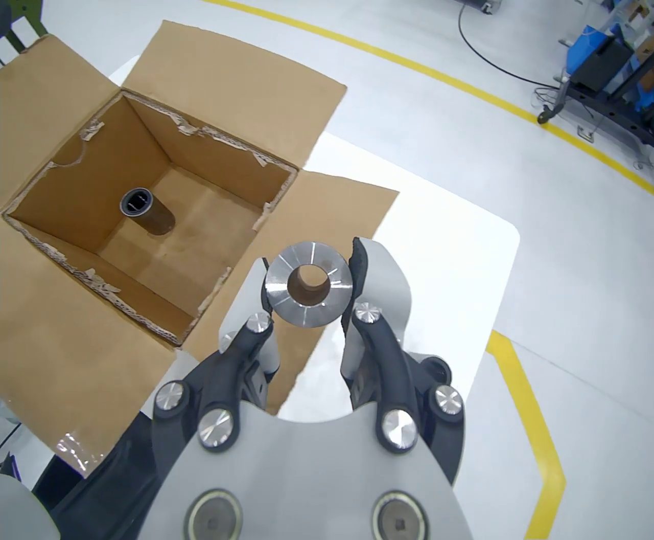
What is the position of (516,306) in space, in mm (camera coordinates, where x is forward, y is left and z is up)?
(987, -850, -205)

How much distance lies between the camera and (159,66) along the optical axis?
32.1cm

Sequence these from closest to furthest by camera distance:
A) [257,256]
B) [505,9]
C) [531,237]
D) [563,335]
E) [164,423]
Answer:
1. [164,423]
2. [257,256]
3. [563,335]
4. [531,237]
5. [505,9]

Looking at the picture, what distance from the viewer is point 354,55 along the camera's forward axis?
1507mm

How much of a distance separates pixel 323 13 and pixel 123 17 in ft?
4.80

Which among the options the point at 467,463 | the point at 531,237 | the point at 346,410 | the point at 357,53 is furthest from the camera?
the point at 357,53

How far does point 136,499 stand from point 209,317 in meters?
0.67

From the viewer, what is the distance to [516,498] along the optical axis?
29.40 inches

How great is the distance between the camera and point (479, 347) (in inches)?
14.91

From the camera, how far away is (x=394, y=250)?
0.43 metres

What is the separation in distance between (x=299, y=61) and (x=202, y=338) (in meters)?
1.80

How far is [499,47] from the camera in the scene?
1.62 metres

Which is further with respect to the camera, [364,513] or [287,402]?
[287,402]

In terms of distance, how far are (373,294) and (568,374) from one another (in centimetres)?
136.9

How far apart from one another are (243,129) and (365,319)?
0.994ft

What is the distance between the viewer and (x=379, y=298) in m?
0.09

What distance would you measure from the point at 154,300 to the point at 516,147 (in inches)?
71.30

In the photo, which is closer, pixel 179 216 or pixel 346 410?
pixel 346 410

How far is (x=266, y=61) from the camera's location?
0.992ft

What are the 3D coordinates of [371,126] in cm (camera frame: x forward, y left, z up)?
(131.0, -29.5, 71.9)

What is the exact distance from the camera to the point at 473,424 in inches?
32.78

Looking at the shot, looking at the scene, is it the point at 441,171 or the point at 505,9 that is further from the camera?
the point at 505,9

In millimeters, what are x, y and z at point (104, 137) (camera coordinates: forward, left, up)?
(339, 309, 176)
